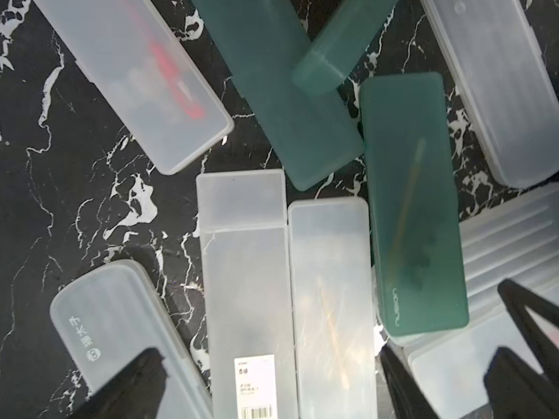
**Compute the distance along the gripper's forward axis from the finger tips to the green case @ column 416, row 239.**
0.140 metres in the pointing direction.

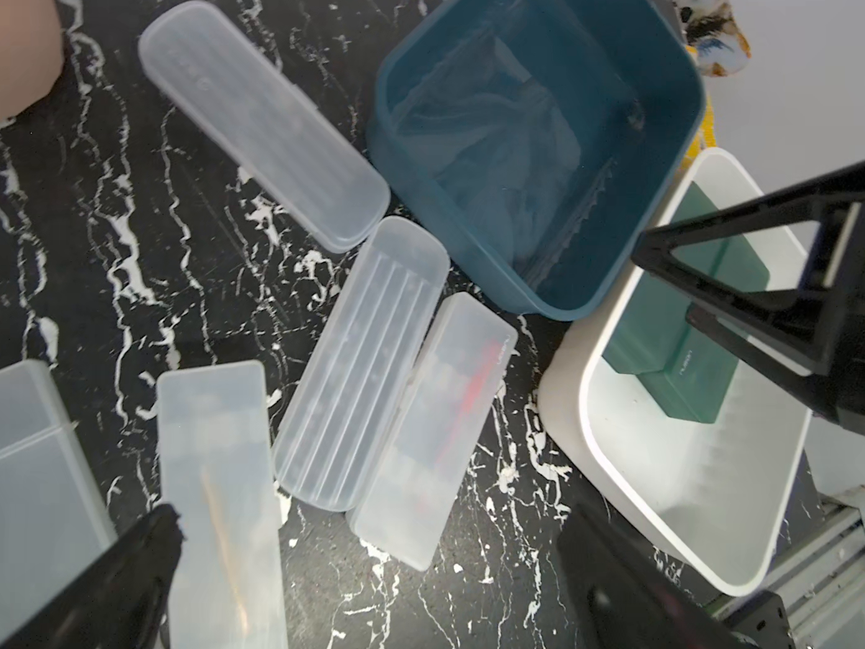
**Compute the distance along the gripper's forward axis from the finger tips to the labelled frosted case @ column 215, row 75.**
0.292 metres in the pointing direction.

